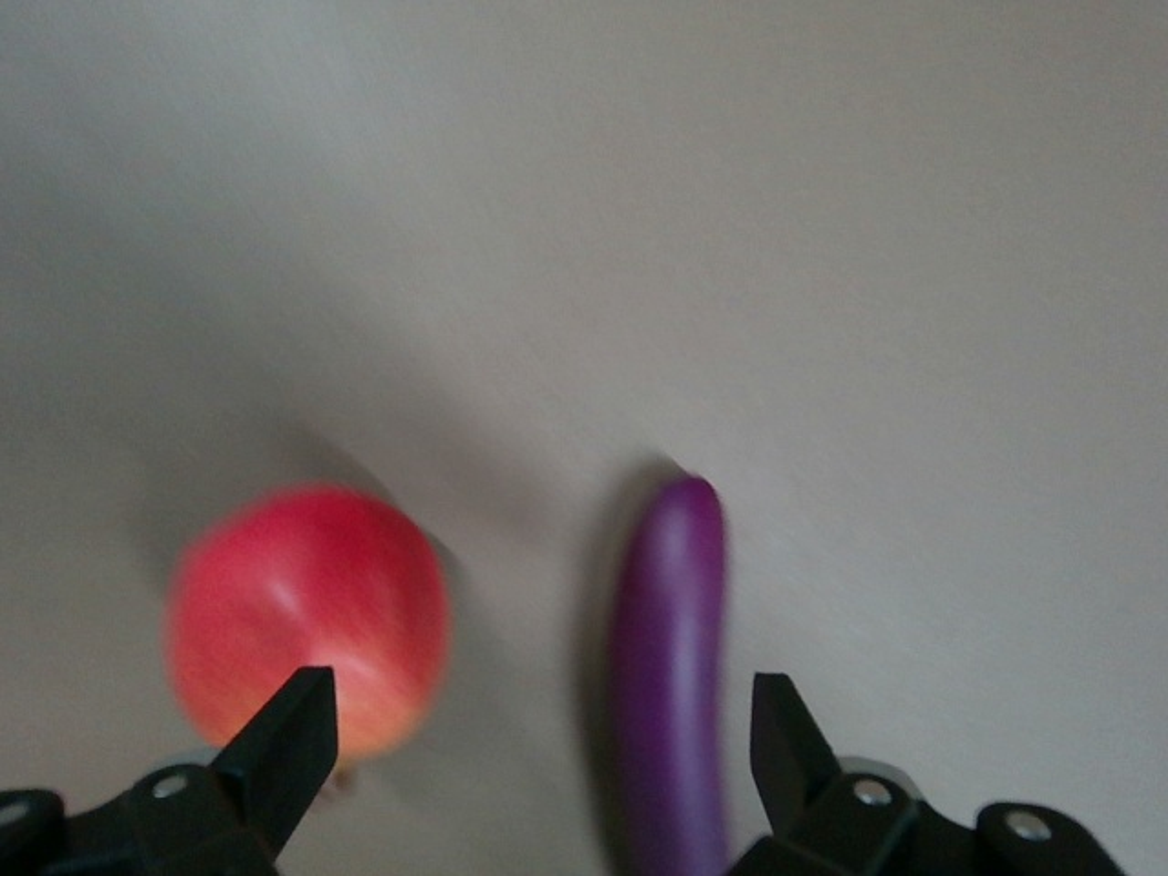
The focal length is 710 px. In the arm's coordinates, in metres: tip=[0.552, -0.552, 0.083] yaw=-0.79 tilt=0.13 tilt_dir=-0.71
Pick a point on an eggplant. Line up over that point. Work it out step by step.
Eggplant: at (667, 694)
Going straight down, the gripper lands at: (528, 607)
Error right in the image ≈ 0.041 m
Error up in the image ≈ -0.020 m
Image right, in the arm's axes = (cos(yaw), sin(yaw)) = (cos(-0.79), sin(-0.79)) = (0.704, -0.710)
Image up, in the arm's axes = (-sin(yaw), cos(yaw)) = (0.710, 0.704)
Move = error right × image right + error up × image up = 0.041 × (0.704, -0.710) + (-0.020) × (0.710, 0.704) = (0.015, -0.043) m
New position = tip + move = (0.552, -0.552) + (0.015, -0.043) = (0.567, -0.595) m
Distance to move = √(0.015² + (-0.043)²) = 0.046 m
Lined up already (within 0.02 m)? 0.046 ≥ 0.02, so no
